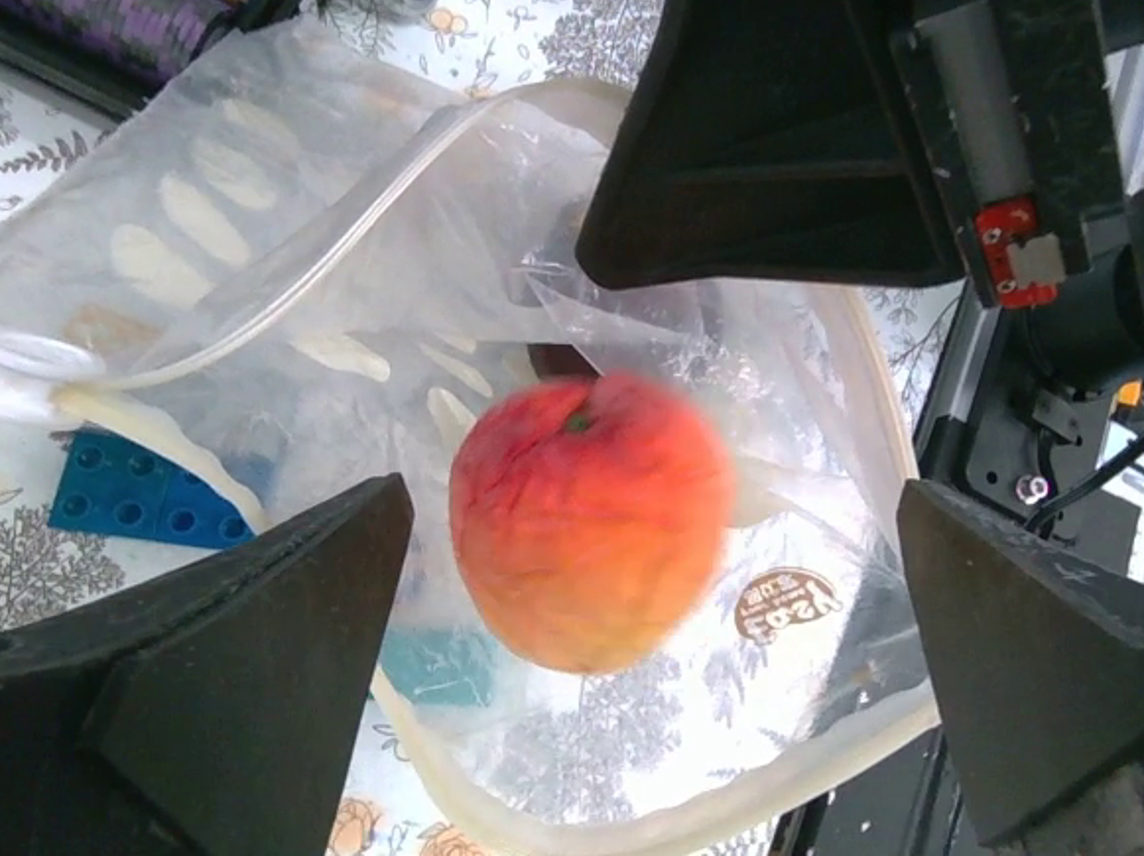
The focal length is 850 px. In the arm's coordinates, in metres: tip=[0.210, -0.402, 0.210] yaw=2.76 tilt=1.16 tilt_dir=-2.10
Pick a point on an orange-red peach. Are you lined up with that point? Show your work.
Orange-red peach: pixel (591, 518)
Spot straight below the gripper: (615, 514)
Error right in the picture ≈ -0.004 m
Error up in the picture ≈ -0.001 m
Picture right, in the arm's axes = (cos(yaw), sin(yaw)) = (cos(2.76), sin(2.76)) = (-0.928, 0.372)
Picture up, in the arm's axes = (-sin(yaw), cos(yaw)) = (-0.372, -0.928)
Move = error right × picture right + error up × picture up = -0.004 × (-0.928, 0.372) + (-0.001) × (-0.372, -0.928) = (0.004, -0.001) m
New position = tip + move = (0.210, -0.402) + (0.004, -0.001) = (0.214, -0.403) m
Distance to move = √(0.004² + (-0.001)²) = 0.004 m
Lined up (within 0.02 m)? 0.004 < 0.02, so yes
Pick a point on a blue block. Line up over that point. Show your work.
Blue block: pixel (148, 492)
Spot straight below the gripper: (615, 514)
Error right in the picture ≈ -0.120 m
Error up in the picture ≈ 0.020 m
Picture right, in the arm's axes = (cos(yaw), sin(yaw)) = (cos(2.76), sin(2.76)) = (-0.928, 0.372)
Picture up, in the arm's axes = (-sin(yaw), cos(yaw)) = (-0.372, -0.928)
Move = error right × picture right + error up × picture up = -0.120 × (-0.928, 0.372) + 0.020 × (-0.372, -0.928) = (0.104, -0.063) m
New position = tip + move = (0.210, -0.402) + (0.104, -0.063) = (0.314, -0.465) m
Distance to move = √(0.104² + (-0.063)²) = 0.122 m
Already lined up (within 0.02 m)? 0.122 ≥ 0.02, so no
